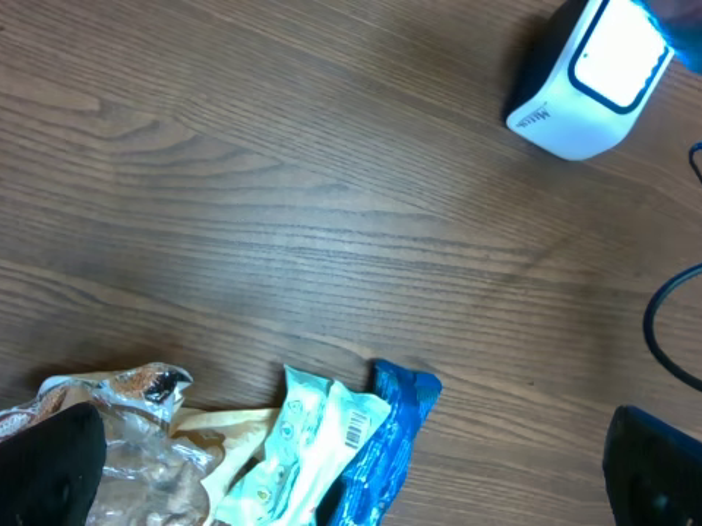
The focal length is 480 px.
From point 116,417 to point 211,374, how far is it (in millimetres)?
93

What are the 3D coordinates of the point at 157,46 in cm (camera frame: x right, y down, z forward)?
(-14.0, -15.7, 34.1)

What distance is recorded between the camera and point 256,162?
0.361 meters

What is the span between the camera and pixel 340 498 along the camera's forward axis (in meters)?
0.341

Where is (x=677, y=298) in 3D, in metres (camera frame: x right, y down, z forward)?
(0.335, 0.037, 0.484)

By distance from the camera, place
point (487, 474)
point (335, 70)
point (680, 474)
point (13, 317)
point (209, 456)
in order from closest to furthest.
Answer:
point (680, 474)
point (209, 456)
point (13, 317)
point (335, 70)
point (487, 474)

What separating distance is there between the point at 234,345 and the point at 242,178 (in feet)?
0.409

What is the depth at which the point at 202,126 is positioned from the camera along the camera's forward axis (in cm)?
34.9

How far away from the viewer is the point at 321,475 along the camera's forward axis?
318 millimetres

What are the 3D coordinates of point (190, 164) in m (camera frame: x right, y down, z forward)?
(-0.117, -0.072, 0.346)

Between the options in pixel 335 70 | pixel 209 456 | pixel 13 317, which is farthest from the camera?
pixel 335 70

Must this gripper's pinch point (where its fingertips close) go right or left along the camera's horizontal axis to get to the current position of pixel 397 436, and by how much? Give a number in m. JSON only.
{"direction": "right", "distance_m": 0.036}

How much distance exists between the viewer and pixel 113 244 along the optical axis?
1.079ft

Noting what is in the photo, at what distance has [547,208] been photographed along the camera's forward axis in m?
0.438

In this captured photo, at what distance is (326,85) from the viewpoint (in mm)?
378

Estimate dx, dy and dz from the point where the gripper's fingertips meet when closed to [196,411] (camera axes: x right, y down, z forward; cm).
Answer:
(-10.5, 6.9, 23.2)

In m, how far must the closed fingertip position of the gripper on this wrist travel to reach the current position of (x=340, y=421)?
0.245

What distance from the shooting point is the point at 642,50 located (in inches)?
14.67

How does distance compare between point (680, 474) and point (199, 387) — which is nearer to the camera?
point (680, 474)

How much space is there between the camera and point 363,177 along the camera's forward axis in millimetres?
385

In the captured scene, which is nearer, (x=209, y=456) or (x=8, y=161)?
(x=209, y=456)

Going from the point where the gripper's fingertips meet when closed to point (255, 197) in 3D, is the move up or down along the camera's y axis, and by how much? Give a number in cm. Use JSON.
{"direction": "up", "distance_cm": 8.3}

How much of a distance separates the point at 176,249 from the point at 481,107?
11.19 inches

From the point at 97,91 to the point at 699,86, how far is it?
575 mm

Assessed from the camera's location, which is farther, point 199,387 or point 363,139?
point 363,139

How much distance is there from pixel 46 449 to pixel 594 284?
1.548 feet

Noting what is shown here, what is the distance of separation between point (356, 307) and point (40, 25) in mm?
298
